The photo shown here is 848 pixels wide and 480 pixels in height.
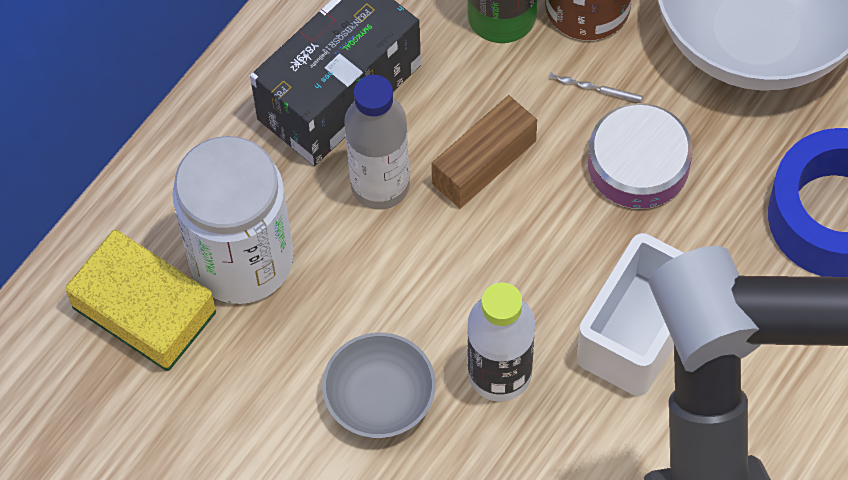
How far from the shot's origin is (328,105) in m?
1.904

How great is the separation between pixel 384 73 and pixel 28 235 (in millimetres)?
544

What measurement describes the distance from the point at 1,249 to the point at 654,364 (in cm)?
76.2

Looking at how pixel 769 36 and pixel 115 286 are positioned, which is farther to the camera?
pixel 769 36

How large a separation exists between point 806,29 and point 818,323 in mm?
548

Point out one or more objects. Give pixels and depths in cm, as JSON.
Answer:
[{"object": "bin", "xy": [628, 321], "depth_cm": 189.5}]

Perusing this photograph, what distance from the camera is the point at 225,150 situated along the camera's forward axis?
5.948 ft

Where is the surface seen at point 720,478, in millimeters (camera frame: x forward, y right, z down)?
(1591, 201, 162)

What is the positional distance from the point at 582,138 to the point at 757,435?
0.297 m

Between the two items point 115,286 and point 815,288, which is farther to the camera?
point 115,286

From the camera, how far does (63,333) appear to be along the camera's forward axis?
6.243 feet

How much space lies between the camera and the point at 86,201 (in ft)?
6.413

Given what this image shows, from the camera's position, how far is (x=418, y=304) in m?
1.909

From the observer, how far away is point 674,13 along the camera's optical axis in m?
1.990

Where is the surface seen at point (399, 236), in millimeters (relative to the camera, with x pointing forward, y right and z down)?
(1936, -20, -3)

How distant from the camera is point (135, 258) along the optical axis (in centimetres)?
188.7

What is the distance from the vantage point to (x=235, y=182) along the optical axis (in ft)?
5.908
